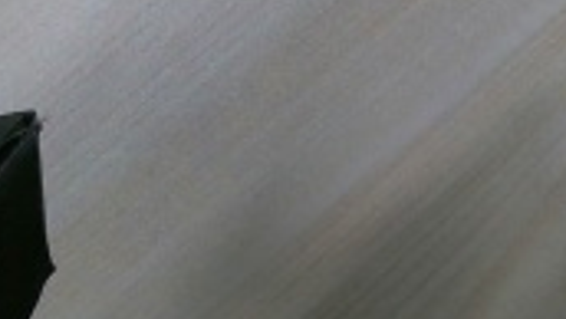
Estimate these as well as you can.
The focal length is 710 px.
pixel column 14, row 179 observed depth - 3.3 in
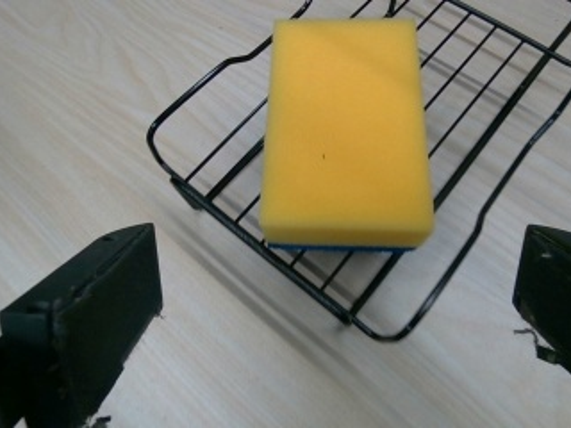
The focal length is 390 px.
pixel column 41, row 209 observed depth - 9.4 in
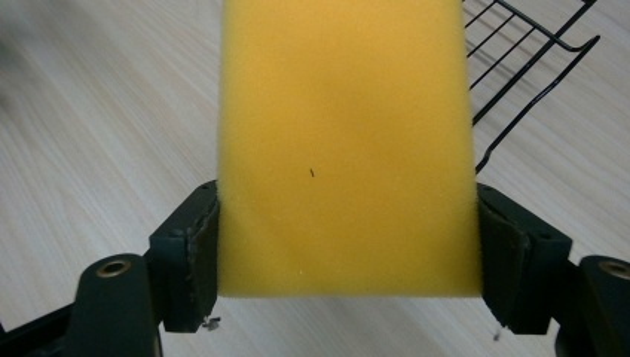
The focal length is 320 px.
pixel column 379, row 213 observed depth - 3.3 in
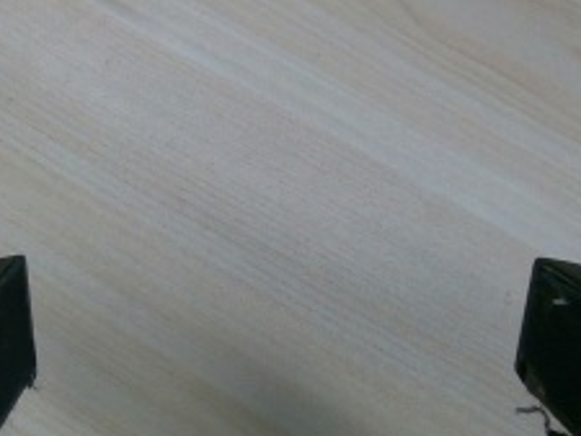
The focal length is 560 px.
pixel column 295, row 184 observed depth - 6.8 in
